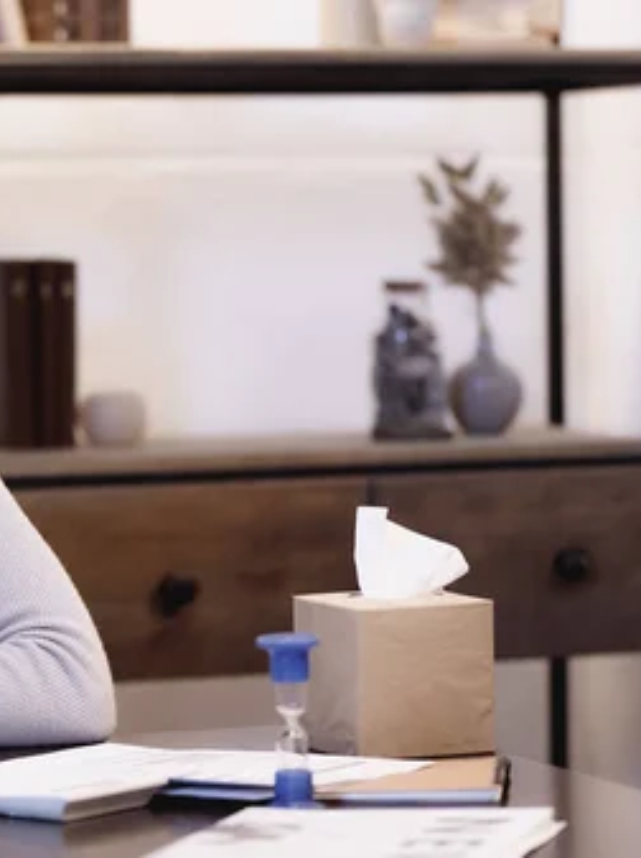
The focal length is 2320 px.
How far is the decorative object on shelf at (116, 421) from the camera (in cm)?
322.3
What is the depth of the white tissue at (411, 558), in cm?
159.9
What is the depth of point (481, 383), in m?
3.322
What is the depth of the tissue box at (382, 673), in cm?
156.7
